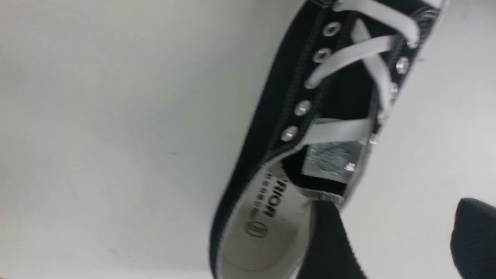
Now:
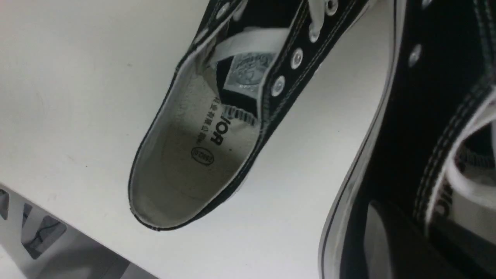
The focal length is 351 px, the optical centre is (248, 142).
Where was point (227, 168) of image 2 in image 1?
[284, 239]
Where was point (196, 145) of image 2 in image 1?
[249, 220]
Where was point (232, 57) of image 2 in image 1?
[308, 145]
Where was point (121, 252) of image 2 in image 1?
out of view
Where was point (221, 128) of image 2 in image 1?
[273, 200]
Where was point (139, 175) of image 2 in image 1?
[218, 266]
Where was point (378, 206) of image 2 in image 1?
on the gripper
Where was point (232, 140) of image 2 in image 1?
[285, 210]
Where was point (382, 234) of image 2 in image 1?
on the gripper
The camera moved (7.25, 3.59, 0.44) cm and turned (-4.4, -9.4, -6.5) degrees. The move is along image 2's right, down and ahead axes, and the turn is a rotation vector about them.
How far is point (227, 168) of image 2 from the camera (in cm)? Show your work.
Match in image 1: (284, 239)
Lens distortion: small
With the camera's turn undone = (284, 239) rotated by (4.4, 9.4, 6.5) degrees = (332, 220)
Parallax in x = 332 − 227 = 105 px
Pixels from centre = 332 − 248 = 84 px
Depth = (focal length × move right − pixels from centre × move ahead) / parallax = (351 × 7.25 − 84 × 0.44) / 105 = (2544.75 − 36.96) / 105 = 2507.79 / 105 = 23.9 cm
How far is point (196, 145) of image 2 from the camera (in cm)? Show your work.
Match in image 1: (249, 220)
Lens distortion: small
With the camera's turn undone = (249, 220) rotated by (4.4, 9.4, 6.5) degrees = (299, 196)
Parallax in x = 299 − 196 = 103 px
Pixels from centre = 299 − 248 = 51 px
Depth = (focal length × move right − pixels from centre × move ahead) / parallax = (351 × 7.25 − 51 × 0.44) / 103 = (2544.75 − 22.44) / 103 = 2522.31 / 103 = 24.5 cm
